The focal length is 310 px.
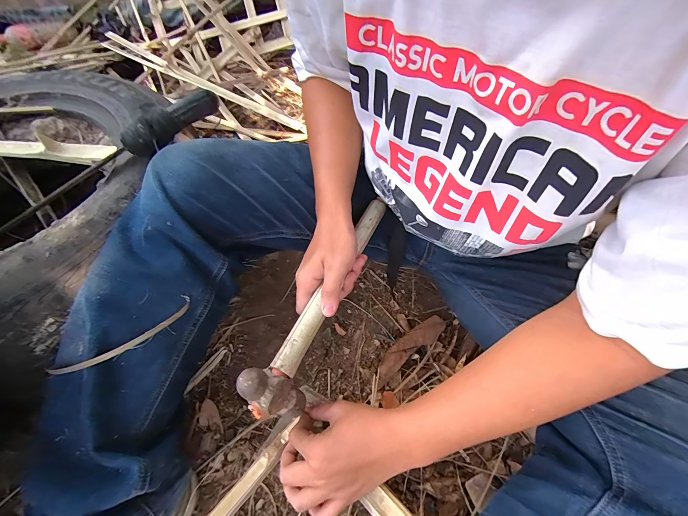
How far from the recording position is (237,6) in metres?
1.030

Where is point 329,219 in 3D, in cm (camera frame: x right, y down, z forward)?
(-1.7, -4.4, 35.0)

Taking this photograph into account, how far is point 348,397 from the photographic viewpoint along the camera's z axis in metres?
0.457

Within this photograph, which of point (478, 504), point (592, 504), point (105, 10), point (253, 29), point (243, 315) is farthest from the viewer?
point (105, 10)

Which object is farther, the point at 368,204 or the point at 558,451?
the point at 368,204

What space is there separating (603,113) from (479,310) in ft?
0.940

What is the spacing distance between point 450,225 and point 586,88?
0.517 feet

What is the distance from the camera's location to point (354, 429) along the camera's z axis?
301 millimetres

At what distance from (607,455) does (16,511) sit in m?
0.683

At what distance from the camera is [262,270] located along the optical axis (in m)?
0.587

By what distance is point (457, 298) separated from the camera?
452 mm

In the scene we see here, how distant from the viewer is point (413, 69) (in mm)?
238

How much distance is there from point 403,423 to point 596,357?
0.170 meters

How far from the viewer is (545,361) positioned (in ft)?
0.821

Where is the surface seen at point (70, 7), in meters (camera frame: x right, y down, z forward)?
(-1.175, -1.076, 1.311)

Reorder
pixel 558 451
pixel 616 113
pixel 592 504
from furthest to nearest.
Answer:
pixel 558 451, pixel 592 504, pixel 616 113

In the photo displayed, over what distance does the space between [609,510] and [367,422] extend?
21.1 centimetres

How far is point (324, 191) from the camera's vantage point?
1.185 ft

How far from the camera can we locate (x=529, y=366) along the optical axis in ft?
0.834

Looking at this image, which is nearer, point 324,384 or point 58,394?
point 58,394

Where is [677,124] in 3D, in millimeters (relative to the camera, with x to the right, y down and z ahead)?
(168, -67, 154)

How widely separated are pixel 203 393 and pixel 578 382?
1.575 ft

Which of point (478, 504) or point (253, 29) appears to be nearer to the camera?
point (478, 504)
